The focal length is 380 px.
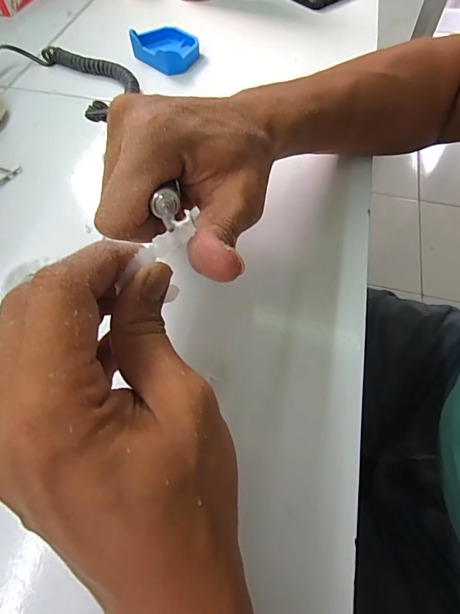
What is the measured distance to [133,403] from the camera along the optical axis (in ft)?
0.48

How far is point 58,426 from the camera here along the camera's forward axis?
115mm

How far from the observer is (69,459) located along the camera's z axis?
4.59 inches

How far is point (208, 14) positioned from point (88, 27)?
0.17 metres

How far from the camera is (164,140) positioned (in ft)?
0.56

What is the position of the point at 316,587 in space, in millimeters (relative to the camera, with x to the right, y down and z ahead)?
(46, 146, 219)

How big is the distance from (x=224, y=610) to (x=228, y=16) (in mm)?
612

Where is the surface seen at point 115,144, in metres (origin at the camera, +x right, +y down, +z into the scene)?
(-0.059, -0.084, 0.187)

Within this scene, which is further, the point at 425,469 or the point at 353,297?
the point at 425,469

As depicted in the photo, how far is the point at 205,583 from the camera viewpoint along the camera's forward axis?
0.13 metres

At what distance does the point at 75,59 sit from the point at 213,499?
474 mm

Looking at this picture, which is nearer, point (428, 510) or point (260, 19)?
point (428, 510)

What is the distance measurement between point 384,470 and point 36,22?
718mm

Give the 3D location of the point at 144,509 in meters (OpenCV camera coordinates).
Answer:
(-0.026, 0.061, 0.123)

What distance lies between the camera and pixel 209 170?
0.19 meters

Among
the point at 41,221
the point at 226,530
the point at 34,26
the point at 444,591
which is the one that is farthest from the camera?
the point at 34,26

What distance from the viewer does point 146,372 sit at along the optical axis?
15.1cm

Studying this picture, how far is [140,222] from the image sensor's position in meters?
0.18

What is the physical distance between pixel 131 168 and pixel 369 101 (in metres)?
0.20

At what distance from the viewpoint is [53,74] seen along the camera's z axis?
0.41 m

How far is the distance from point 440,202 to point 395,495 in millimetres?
1215

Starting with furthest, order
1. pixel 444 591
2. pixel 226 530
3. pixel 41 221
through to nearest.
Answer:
pixel 444 591 > pixel 41 221 > pixel 226 530

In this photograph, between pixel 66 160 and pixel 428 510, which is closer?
pixel 66 160
